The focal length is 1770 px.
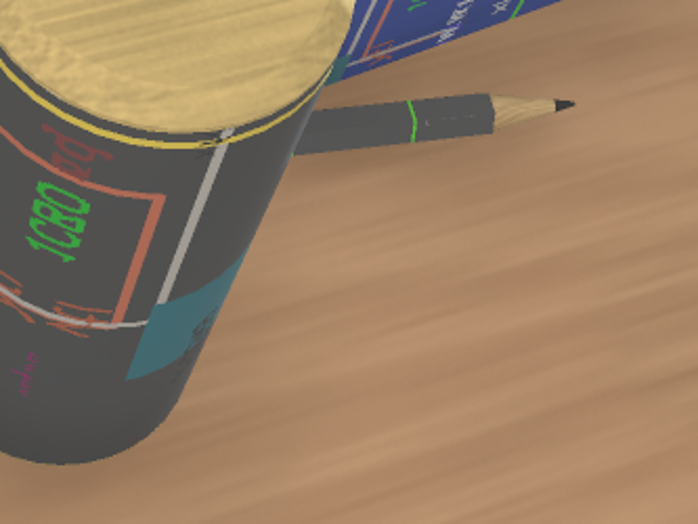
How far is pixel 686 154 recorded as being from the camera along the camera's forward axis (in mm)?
409

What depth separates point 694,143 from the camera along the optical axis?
1.349ft

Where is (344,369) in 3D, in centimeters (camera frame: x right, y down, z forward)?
(-0.1, 2.2, 36.2)

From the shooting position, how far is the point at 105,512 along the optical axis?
33.6 centimetres

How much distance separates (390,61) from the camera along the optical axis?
0.398m

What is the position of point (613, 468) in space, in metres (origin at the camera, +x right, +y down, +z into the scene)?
(0.054, 0.042, 0.368)

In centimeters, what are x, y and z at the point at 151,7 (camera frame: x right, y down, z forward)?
(-2.5, -3.3, 22.7)

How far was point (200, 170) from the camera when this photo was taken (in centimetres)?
23.6

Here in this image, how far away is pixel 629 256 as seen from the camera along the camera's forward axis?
39.3 cm

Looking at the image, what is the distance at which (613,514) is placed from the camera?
36.3 centimetres

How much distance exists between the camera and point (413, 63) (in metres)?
0.401

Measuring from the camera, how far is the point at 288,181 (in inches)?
14.91
